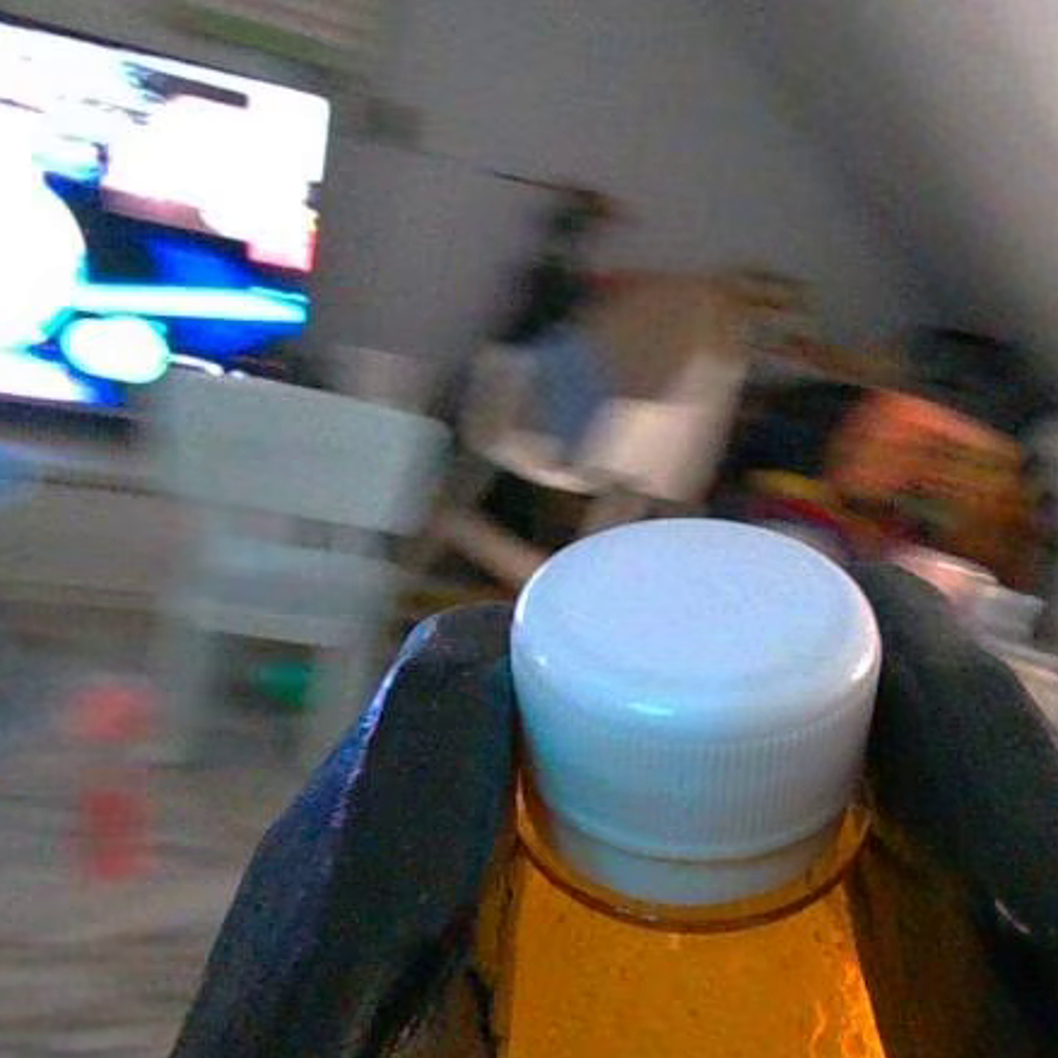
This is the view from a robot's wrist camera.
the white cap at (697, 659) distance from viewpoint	6.9 cm
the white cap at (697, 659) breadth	2.5 cm
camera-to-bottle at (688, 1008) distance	7.4 cm
